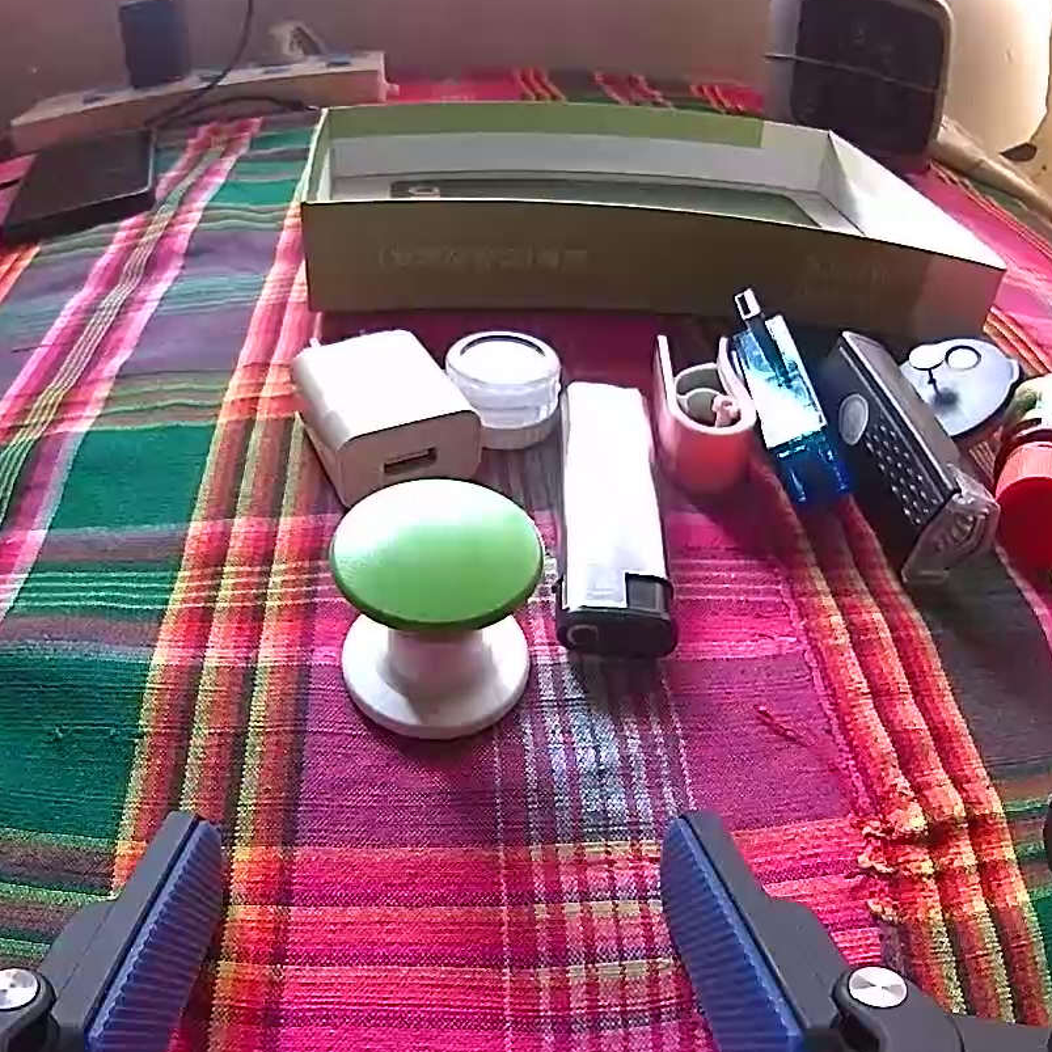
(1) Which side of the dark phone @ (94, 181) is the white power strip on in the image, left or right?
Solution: right
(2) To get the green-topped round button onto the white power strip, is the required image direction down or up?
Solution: up
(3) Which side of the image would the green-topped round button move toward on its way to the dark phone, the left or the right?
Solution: left
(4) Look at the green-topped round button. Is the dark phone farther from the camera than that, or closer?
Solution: farther
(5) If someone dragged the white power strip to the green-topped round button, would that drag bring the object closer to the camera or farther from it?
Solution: closer
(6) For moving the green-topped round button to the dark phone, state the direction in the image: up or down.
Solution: up
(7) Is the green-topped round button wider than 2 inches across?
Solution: no
